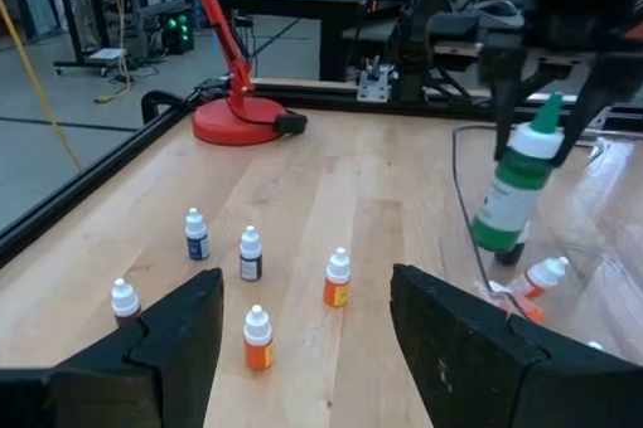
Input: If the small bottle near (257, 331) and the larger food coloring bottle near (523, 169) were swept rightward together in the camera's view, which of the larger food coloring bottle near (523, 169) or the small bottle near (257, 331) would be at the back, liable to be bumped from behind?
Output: The small bottle.
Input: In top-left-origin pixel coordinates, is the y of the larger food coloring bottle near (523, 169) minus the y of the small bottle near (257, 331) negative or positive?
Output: Negative.
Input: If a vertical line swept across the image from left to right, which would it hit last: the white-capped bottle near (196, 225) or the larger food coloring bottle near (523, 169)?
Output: The larger food coloring bottle.
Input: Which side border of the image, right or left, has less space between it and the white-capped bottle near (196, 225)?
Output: Left.
